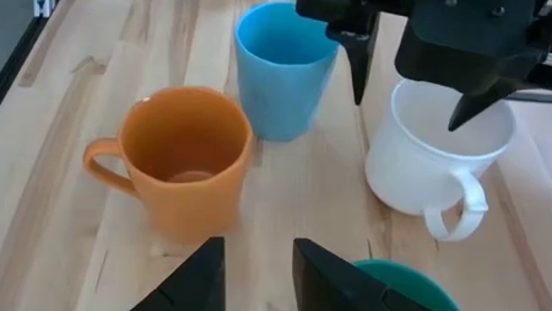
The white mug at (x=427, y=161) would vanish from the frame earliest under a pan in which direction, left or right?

Left

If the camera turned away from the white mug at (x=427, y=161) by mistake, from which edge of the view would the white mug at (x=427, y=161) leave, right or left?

Right

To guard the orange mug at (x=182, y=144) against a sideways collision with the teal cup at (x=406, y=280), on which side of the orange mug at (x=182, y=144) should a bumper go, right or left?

Right

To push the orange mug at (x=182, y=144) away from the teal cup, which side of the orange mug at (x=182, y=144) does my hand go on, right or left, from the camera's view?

Right

